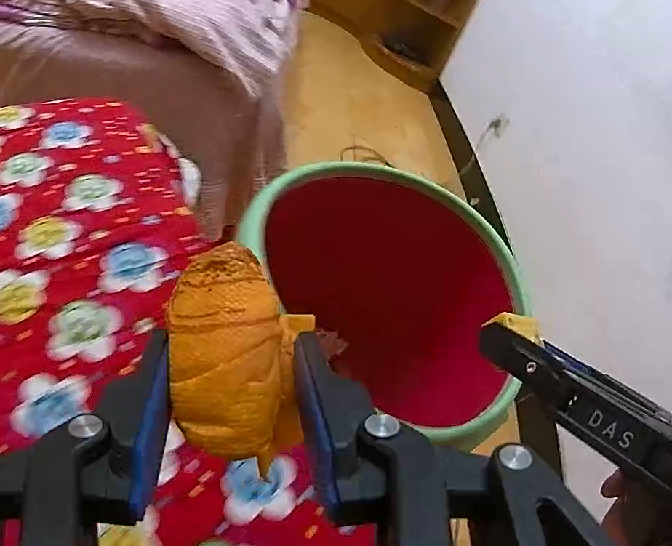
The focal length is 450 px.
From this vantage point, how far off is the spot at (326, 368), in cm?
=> 10.4 cm
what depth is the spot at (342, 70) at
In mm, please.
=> 2125 mm
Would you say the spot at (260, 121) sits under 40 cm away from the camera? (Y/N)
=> N
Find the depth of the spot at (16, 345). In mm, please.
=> 186 mm
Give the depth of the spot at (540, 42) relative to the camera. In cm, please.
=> 140.3 cm
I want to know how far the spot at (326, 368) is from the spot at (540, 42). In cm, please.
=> 175.1 cm
